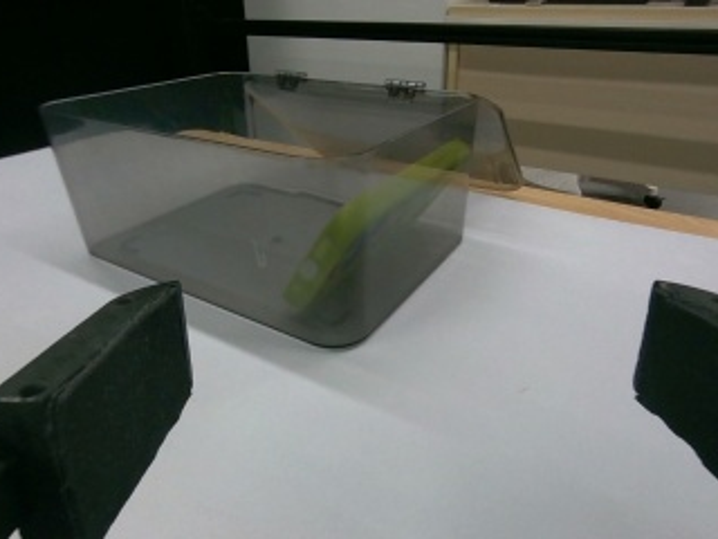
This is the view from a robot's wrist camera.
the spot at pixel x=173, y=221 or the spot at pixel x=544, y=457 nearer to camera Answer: The spot at pixel x=544, y=457 is nearer.
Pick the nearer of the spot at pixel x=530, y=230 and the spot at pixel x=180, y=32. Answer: The spot at pixel x=530, y=230 is closest.
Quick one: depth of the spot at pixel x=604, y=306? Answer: Its depth is about 27.1 centimeters.
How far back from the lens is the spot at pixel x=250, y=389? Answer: I'd estimate 22.0 centimeters.
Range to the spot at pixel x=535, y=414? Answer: Its depth is about 20.3 centimeters.
